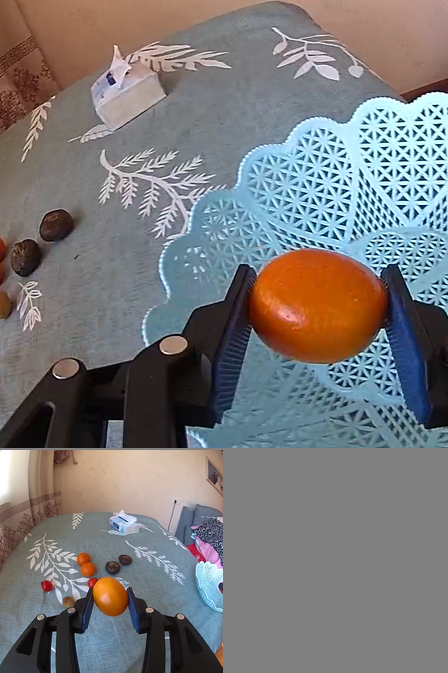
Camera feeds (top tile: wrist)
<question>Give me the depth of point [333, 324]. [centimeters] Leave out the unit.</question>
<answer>9.4</answer>
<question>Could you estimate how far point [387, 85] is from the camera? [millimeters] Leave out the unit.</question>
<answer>304</answer>
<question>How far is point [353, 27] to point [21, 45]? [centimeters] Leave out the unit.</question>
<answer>122.5</answer>
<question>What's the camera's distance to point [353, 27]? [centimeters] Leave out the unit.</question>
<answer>116.6</answer>
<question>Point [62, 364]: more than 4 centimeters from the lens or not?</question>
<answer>Yes</answer>
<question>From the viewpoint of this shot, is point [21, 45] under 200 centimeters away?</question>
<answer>Yes</answer>
